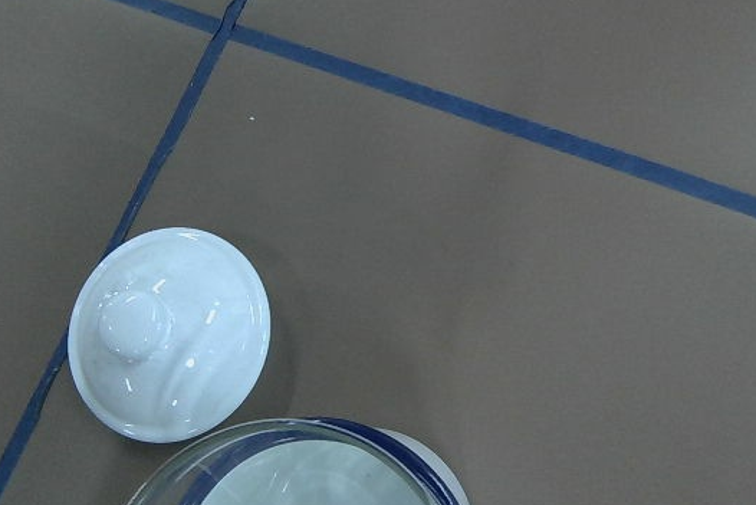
**Give me the width of the lid at (168, 328), please. In m, please.**
about 0.099m

